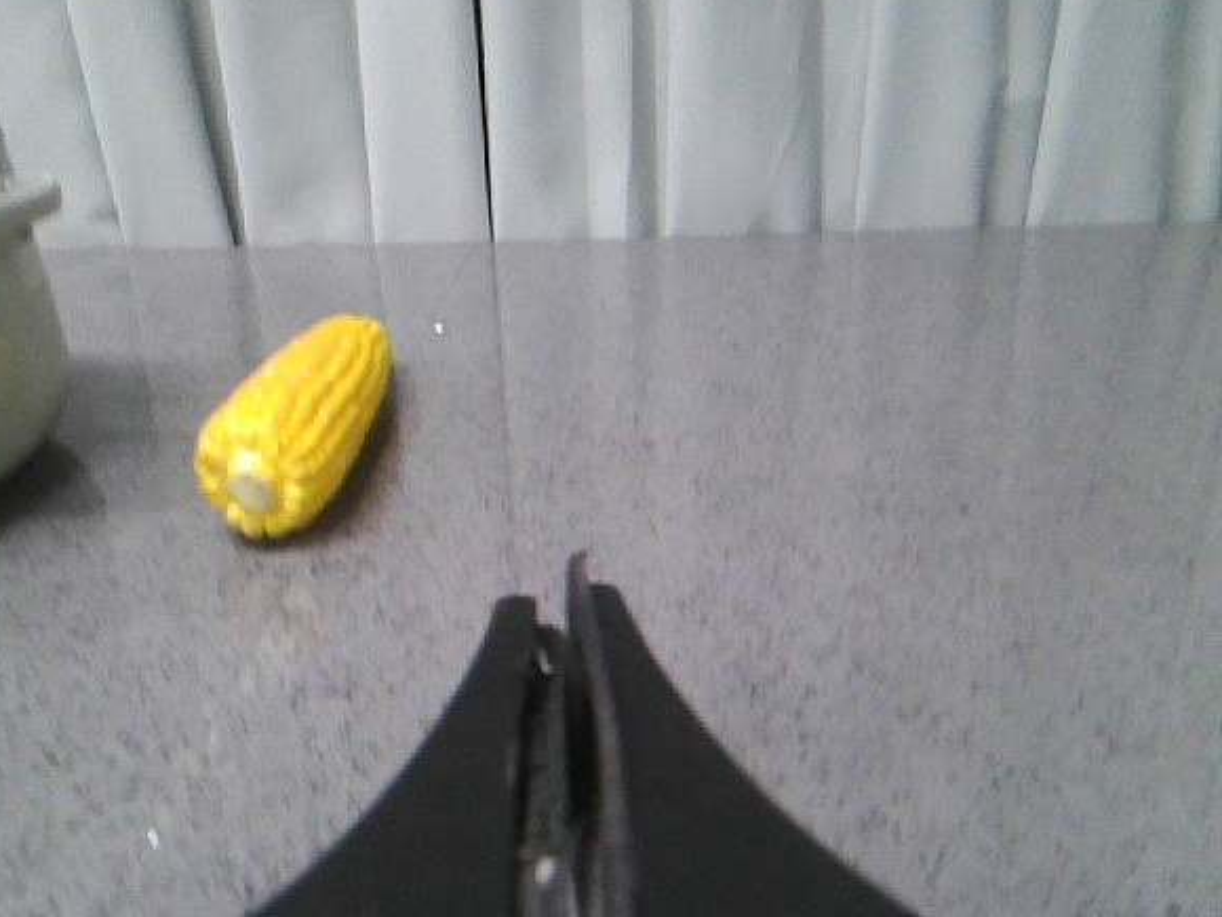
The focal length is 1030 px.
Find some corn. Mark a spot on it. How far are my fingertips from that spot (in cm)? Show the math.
Where the fingertips would meet: pixel (568, 671), depth ≈ 11.7 cm
Corn: pixel (279, 447), depth ≈ 36.5 cm
Forward = object depth - fingertip depth = 36.5 - 11.7 = 24.8 cm
Right of the fingertips ≈ -9.5 cm
Down from the fingertips ≈ -1.0 cm
Straight-line distance = √(forward² + right² + down²) = √(24.8² + (-9.5)² + (-1.0)²) = 26.6 cm
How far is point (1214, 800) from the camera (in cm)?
24.9
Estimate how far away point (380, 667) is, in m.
0.311
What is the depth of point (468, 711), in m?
0.087
